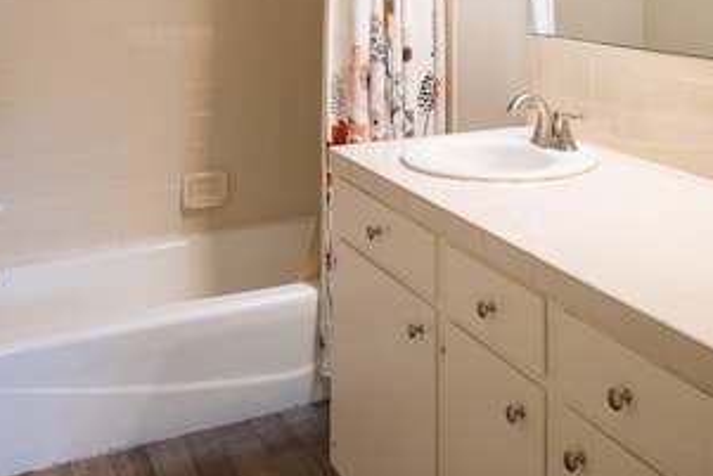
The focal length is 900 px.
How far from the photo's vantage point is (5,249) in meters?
3.06

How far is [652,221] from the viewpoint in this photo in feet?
5.30

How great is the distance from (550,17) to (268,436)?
4.73ft

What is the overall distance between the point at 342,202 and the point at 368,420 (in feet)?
1.68

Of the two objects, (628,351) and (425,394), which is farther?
(425,394)

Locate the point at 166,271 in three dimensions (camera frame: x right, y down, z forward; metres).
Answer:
(-0.71, 0.12, 3.33)

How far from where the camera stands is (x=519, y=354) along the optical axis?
4.85ft

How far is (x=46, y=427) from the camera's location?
2481 millimetres

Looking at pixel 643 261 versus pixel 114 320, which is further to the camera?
pixel 114 320

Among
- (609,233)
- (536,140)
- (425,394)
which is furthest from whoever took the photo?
(536,140)

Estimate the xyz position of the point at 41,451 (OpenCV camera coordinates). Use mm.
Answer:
(-878, 593, 2477)

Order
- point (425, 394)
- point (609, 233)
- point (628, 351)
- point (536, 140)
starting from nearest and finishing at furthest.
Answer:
point (628, 351), point (609, 233), point (425, 394), point (536, 140)

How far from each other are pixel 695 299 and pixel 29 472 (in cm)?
192

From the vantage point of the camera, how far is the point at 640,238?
1516 mm

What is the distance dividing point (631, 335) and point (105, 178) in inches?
94.0

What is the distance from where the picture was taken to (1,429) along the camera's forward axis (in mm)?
2412

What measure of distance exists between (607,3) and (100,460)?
1.83 m

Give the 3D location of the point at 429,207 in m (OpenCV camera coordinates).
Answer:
(0.14, -0.06, 1.73)

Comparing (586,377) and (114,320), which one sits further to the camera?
(114,320)

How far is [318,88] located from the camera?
3.55m

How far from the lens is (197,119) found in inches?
132

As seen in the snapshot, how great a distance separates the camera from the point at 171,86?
10.8 feet

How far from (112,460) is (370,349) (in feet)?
3.17
